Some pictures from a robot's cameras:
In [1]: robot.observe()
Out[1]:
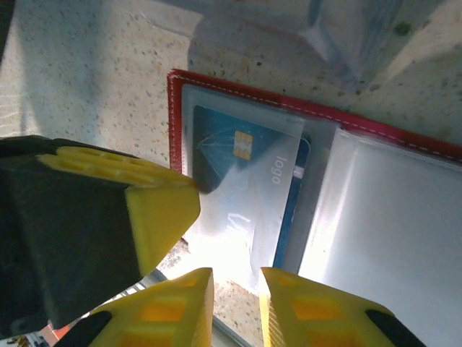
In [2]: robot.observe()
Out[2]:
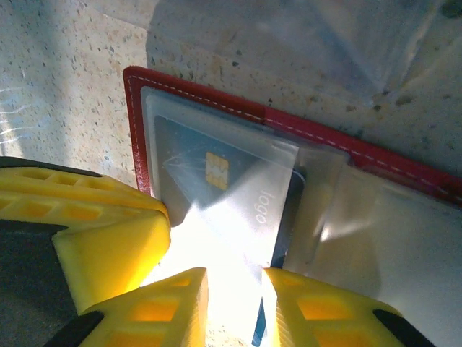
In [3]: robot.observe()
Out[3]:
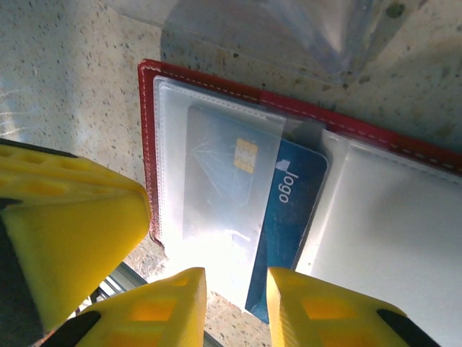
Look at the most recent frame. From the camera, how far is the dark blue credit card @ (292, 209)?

3.7 inches.

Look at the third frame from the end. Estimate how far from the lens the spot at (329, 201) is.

3.9 inches.

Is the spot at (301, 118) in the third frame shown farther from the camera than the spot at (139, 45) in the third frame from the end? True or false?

False.

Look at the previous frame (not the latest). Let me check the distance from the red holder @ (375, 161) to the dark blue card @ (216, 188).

1.8 inches.

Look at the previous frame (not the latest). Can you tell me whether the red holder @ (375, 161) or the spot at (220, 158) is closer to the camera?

The red holder @ (375, 161).

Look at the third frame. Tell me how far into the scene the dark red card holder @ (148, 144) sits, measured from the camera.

5.3 inches.

